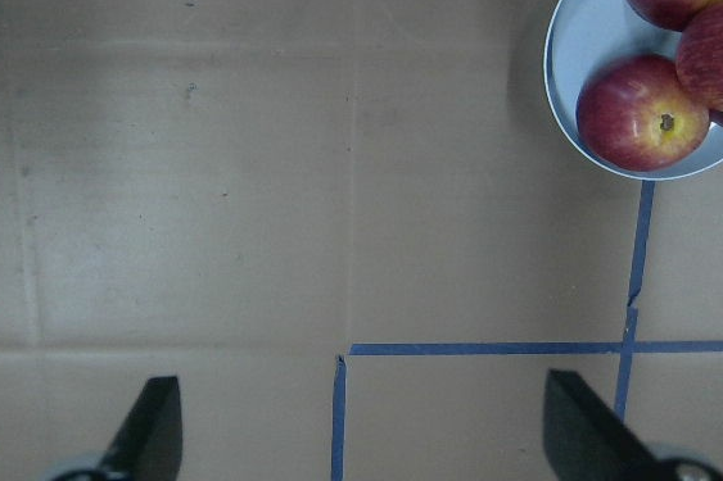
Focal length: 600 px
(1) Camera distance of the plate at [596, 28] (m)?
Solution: 0.432 m
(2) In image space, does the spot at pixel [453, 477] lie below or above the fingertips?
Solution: below
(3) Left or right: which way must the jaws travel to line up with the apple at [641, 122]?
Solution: right
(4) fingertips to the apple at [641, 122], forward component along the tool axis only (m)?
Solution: 0.235 m
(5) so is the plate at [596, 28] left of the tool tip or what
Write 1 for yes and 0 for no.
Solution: 0
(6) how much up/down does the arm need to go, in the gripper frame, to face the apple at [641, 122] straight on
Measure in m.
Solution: up: 0.068 m
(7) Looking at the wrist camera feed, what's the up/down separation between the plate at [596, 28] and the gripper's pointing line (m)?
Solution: up: 0.135 m
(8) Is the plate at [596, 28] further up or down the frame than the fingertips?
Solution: up
